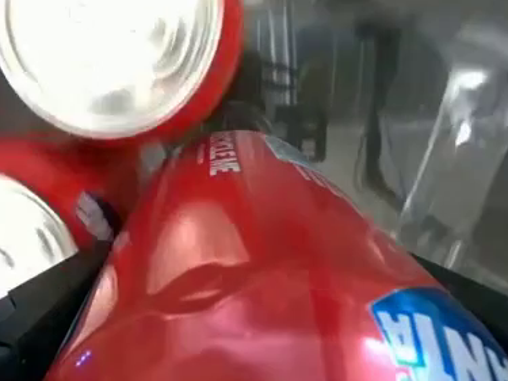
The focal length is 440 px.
Checking: how far is the red soda can seen at x=18, y=198 from my camera right now? In cm, please. Tell me briefly.
Close to 10.6 cm.

Give the horizontal offset in the image from the fingertips to the red soda can seen at x=18, y=198. In cm, please. Tell me briefly.
Should be 5.5 cm left.

For the tool to point directly at the red soda can seen at x=18, y=198, does it move up or down in the camera picture? Tell me briefly.
Looks like up.

